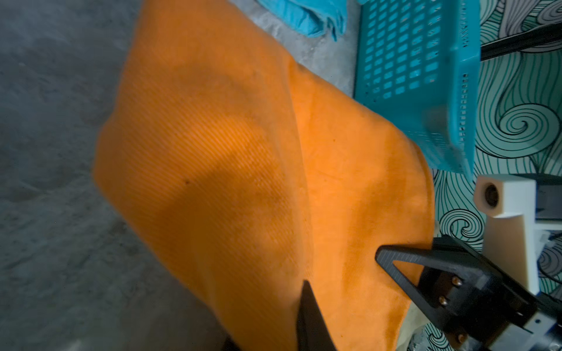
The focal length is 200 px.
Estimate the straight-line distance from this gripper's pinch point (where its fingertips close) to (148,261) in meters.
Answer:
0.070

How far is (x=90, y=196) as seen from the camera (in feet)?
0.290

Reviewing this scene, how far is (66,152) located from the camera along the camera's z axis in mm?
83

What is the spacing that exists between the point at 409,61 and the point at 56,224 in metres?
0.280

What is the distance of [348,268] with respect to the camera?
19.2 centimetres

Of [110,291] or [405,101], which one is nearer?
[110,291]

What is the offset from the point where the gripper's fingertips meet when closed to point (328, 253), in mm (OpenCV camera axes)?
(43, 13, 78)

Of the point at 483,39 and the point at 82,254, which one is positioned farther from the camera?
the point at 483,39

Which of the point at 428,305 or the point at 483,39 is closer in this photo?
the point at 428,305

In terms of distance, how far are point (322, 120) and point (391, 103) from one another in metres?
0.100

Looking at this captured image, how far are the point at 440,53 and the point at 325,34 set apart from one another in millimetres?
107

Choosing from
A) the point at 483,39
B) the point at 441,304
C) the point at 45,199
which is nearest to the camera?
the point at 45,199

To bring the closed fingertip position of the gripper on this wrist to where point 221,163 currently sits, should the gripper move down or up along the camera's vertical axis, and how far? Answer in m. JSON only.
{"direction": "up", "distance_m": 0.055}

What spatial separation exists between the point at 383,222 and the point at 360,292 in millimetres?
71

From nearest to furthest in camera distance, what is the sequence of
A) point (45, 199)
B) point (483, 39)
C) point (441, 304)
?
1. point (45, 199)
2. point (441, 304)
3. point (483, 39)

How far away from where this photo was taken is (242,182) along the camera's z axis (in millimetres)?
81

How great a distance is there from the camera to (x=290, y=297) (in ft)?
0.229

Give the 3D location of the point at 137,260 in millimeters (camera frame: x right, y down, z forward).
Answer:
(-72, 40, 100)

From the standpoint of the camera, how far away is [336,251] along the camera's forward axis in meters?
0.181

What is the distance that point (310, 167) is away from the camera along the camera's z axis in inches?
6.08

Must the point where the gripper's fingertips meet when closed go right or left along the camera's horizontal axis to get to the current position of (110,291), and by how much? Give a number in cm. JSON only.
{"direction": "left", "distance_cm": 8.0}

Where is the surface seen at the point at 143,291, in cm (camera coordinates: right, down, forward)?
(-7.1, 5.6, 10.2)

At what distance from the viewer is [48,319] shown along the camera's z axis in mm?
81

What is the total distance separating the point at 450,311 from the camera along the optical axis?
0.576 ft

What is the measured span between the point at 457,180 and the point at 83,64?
87.1cm

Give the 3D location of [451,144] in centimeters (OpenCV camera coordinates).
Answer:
(17.3, -3.0, 19.6)

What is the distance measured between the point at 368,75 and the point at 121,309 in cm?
28.9
